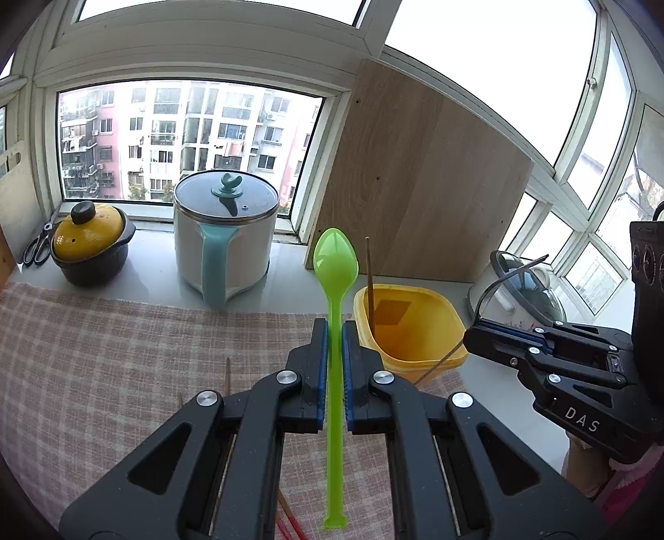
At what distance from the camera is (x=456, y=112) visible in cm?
39.8

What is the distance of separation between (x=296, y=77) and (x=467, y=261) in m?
0.594

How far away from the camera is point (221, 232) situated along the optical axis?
29.1 centimetres

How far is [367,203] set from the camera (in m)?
0.464

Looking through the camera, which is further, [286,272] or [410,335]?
[286,272]

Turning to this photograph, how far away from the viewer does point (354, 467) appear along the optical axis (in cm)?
24.0

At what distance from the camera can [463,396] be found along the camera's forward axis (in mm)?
66

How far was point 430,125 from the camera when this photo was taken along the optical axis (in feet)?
1.328

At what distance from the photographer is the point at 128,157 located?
384 mm

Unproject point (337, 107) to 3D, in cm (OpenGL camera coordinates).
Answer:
(0.7, 28.2, -40.4)

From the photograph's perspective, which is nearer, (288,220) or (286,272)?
(286,272)

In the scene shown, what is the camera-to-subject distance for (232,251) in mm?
321

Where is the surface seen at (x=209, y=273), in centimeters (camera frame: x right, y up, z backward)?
(-15.2, -1.3, -28.9)

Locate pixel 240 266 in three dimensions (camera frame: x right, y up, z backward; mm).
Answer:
(-133, -5, -351)

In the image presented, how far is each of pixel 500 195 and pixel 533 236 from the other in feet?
1.601

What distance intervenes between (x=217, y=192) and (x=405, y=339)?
0.358 m

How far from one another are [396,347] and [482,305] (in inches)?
10.26

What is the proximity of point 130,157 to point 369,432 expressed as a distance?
614 mm

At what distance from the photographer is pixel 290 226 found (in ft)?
1.884

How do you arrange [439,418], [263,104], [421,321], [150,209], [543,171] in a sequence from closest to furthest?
[439,418] < [421,321] < [263,104] < [150,209] < [543,171]

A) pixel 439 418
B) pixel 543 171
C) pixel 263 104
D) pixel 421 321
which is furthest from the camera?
pixel 543 171

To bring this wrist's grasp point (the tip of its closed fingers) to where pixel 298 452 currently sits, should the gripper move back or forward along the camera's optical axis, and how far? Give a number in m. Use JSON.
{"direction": "forward", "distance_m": 0.109}

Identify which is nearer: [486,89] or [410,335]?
[410,335]

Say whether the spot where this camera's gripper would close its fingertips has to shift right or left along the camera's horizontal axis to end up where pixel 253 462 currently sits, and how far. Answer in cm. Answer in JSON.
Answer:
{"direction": "left", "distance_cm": 1.8}

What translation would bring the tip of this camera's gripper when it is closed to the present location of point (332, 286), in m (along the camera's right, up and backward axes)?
(0.000, 0.023, 0.000)

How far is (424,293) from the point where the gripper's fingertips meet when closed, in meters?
0.233

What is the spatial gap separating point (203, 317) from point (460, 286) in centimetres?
62.9
